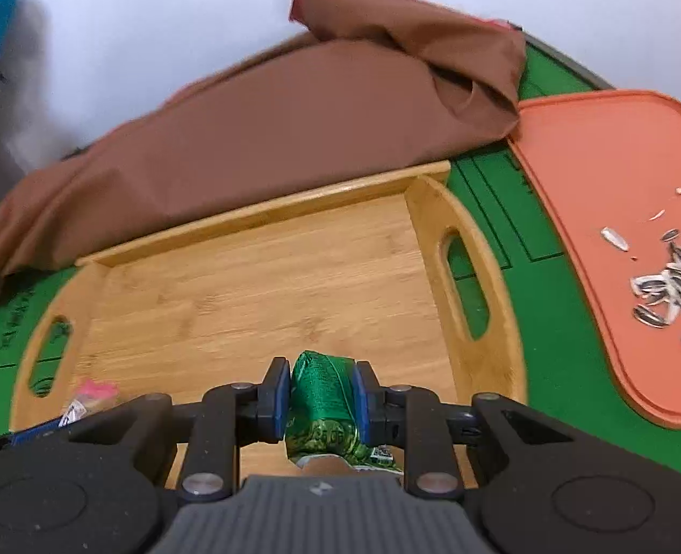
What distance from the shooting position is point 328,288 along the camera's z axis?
27.6cm

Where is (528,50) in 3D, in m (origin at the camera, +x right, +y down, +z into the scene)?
(0.305, -0.357, 0.515)

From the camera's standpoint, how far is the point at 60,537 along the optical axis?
0.036 m

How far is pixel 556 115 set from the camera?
359 millimetres

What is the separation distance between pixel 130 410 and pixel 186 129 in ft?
1.239

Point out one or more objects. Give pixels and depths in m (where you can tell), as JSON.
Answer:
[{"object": "green foil snack packet", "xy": [324, 403]}, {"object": "bamboo tray", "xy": [273, 279], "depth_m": 0.294}, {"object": "orange plastic board", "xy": [639, 209], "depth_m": 0.254}, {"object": "pink candy packet", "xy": [93, 397]}]

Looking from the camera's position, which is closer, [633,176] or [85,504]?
[85,504]

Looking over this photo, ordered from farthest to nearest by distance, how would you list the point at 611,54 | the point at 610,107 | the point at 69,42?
the point at 611,54 > the point at 69,42 > the point at 610,107

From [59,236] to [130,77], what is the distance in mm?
559

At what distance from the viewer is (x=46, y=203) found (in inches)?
14.67

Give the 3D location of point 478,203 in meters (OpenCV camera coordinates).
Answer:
(0.114, -0.060, 0.313)

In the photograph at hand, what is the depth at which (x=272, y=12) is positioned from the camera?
0.676 meters

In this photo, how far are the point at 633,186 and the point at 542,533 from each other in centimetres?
33.8

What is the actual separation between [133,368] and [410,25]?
0.464m

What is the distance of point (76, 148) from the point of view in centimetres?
84.5

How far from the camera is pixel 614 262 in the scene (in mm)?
234

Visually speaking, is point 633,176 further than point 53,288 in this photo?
No

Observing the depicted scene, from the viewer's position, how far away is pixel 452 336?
0.728 feet
